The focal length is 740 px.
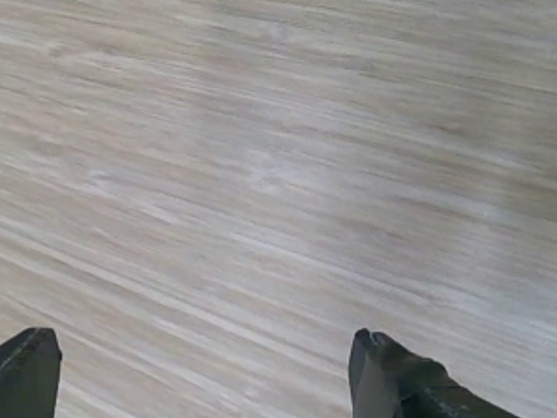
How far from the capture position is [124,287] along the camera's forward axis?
0.976 ft

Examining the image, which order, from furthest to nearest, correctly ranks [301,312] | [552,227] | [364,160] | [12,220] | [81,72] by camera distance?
[12,220] > [81,72] > [301,312] > [364,160] > [552,227]

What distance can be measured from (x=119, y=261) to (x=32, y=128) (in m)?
0.069

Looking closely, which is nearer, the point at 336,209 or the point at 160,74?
the point at 336,209

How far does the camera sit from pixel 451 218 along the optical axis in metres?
0.230

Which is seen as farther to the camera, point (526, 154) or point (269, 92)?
point (269, 92)

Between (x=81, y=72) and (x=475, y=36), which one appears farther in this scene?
(x=81, y=72)

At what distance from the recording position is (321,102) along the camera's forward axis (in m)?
0.244

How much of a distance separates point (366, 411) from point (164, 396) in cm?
17.7

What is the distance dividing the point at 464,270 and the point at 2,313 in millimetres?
217

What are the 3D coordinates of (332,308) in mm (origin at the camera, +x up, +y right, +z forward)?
(-34, 18, 254)

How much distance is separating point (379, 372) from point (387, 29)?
133mm

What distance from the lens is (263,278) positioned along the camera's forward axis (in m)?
0.265

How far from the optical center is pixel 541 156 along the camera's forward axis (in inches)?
8.49

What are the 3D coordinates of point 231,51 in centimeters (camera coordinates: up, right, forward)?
(5.4, -1.7, 25.6)

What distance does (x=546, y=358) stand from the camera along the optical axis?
0.734 ft

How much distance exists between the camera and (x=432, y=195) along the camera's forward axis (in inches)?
9.12

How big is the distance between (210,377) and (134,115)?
0.106 metres

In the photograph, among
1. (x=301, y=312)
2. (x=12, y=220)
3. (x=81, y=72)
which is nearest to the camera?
(x=301, y=312)

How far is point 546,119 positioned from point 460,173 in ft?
0.093

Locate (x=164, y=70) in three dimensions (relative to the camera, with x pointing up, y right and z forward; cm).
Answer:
(5.1, -4.2, 27.0)

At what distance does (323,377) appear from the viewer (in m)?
0.261

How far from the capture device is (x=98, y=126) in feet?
0.949
